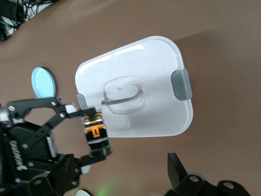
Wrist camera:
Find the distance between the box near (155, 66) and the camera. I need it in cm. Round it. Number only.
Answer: 35
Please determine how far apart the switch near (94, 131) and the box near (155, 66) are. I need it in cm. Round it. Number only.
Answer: 20
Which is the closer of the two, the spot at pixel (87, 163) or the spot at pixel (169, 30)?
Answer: spot at pixel (87, 163)
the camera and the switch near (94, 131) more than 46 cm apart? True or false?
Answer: false
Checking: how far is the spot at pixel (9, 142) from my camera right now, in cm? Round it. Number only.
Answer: 22
